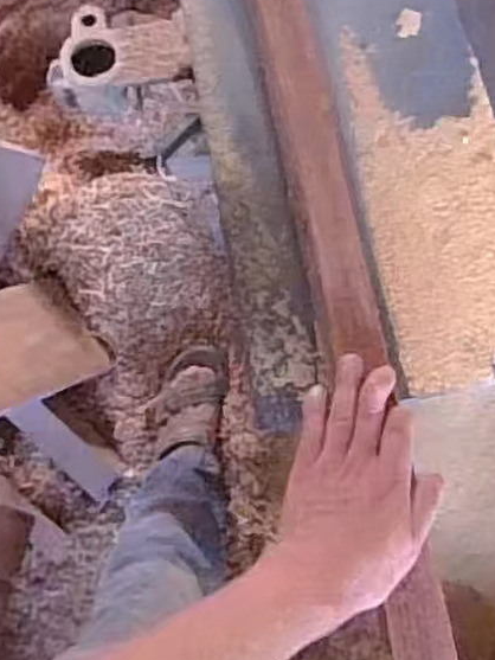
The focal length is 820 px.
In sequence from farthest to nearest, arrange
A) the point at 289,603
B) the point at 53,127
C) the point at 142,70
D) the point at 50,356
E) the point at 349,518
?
the point at 53,127
the point at 50,356
the point at 142,70
the point at 349,518
the point at 289,603

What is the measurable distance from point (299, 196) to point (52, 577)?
803 millimetres

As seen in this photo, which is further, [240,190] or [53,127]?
[53,127]

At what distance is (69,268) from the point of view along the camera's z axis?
50.54 inches

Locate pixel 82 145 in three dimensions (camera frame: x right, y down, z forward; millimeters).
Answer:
(-270, -304, 1335)

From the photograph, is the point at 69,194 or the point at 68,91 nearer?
the point at 68,91

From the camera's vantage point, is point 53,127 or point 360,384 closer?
point 360,384

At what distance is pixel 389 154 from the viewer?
2.344 feet

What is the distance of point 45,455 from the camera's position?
125.9 centimetres

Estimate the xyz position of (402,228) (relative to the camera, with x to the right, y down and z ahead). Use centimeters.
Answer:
(13.5, -8.9, 69.9)

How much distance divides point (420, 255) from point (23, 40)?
108.4 cm

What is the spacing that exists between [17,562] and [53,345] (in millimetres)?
309

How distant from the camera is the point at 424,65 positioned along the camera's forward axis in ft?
2.42

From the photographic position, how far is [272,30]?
722mm

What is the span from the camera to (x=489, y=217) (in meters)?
0.69

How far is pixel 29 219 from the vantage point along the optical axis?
1282mm

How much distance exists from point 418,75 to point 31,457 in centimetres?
83.9

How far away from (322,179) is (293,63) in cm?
11.8

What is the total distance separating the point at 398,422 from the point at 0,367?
78.4 centimetres

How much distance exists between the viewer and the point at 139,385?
128.4 cm

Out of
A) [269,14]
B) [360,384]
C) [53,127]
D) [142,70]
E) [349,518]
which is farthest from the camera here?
[53,127]

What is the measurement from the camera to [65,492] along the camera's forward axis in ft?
4.17

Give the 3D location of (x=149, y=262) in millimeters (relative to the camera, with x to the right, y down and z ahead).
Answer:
(-151, -107, 1282)
